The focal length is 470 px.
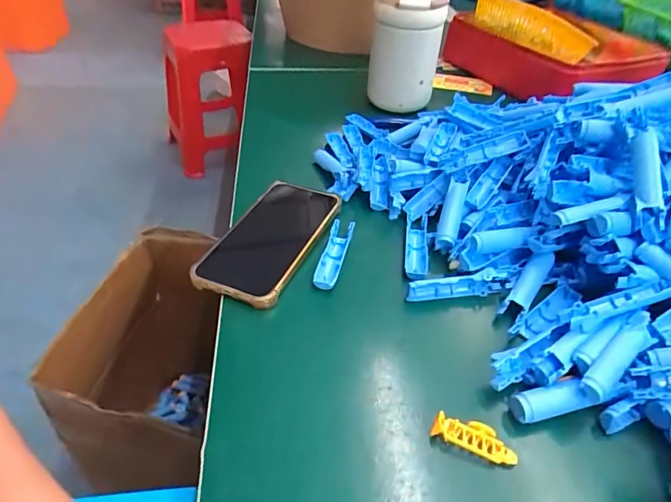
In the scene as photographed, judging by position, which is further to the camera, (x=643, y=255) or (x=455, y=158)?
(x=455, y=158)

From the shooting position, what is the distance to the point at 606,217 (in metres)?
0.34

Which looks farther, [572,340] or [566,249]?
[566,249]

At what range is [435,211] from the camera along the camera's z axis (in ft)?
1.45

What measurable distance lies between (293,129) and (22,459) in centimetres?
81.4

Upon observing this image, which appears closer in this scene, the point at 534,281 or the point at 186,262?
the point at 534,281

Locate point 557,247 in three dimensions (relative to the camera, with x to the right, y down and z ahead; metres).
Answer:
(0.177, -0.003, 0.371)

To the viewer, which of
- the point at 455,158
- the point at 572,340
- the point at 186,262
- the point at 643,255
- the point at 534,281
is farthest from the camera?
the point at 186,262

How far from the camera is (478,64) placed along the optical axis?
0.79 meters

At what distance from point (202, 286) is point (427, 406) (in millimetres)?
194

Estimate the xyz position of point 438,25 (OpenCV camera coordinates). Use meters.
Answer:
(0.139, -0.302, 0.626)

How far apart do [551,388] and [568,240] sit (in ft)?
0.47

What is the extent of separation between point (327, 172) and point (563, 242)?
24.1 centimetres

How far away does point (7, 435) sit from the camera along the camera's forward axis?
26.8 centimetres

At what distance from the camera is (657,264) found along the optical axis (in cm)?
33.5

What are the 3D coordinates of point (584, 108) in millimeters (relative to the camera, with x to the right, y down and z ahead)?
(234, -134, 438)

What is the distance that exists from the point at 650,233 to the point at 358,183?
9.73 inches

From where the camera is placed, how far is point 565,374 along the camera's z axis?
0.955 feet

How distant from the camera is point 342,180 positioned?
469 millimetres

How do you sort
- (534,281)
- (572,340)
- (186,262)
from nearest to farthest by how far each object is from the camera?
(572,340)
(534,281)
(186,262)

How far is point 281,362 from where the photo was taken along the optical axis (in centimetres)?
35.4

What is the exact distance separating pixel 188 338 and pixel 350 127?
635 mm

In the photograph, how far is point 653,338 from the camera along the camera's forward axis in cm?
30.4
